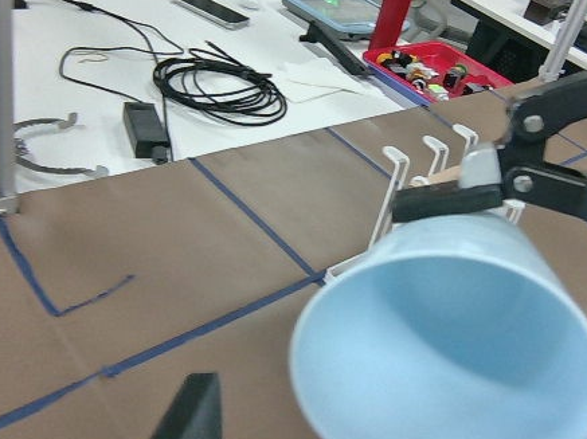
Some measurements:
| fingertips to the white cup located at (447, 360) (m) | 0.08 |
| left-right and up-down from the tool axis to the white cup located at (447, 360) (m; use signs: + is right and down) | (0.02, 0.03) |
